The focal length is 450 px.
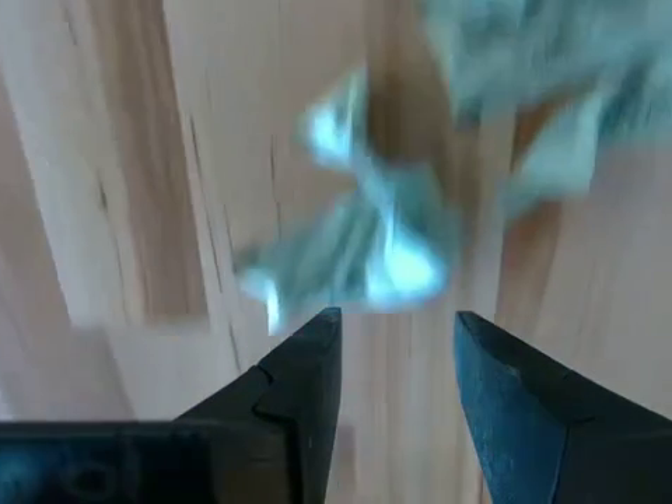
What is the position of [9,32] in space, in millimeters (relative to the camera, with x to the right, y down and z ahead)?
(-82, -55, 118)

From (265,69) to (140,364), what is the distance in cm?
9.9

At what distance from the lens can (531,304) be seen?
0.133 metres

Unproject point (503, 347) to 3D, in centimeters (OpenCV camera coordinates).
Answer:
(3.2, 1.8, 8.3)

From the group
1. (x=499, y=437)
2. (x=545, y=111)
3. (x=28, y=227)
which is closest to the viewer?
(x=499, y=437)

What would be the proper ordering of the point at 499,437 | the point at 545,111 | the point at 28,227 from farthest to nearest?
the point at 28,227
the point at 545,111
the point at 499,437

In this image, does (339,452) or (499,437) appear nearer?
(499,437)

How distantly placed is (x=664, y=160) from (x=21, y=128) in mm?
173

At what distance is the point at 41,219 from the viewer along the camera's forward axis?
13.4 centimetres

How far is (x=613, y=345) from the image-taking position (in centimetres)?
13.6

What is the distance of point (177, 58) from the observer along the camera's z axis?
11.7cm

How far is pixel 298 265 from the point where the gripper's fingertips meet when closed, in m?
0.038

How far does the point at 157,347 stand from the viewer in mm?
146

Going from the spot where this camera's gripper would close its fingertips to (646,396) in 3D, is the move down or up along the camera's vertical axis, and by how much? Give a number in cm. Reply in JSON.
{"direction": "down", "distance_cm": 2.7}

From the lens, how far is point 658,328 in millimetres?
133

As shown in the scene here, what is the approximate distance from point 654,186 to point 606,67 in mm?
38

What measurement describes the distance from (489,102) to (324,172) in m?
0.047

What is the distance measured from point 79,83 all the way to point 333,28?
67 mm

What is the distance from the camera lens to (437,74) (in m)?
0.114

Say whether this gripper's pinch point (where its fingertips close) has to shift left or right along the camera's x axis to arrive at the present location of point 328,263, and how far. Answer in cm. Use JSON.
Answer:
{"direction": "left", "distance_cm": 1.9}

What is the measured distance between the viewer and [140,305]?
141mm

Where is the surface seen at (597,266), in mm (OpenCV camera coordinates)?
(76, 4, 128)

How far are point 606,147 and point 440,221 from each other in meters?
0.048

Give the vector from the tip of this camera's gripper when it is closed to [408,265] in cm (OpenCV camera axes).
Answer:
(0.3, -1.7, 1.4)

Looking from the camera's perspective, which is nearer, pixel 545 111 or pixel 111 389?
pixel 545 111

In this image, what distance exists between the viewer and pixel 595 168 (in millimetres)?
117

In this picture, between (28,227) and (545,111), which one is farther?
(28,227)
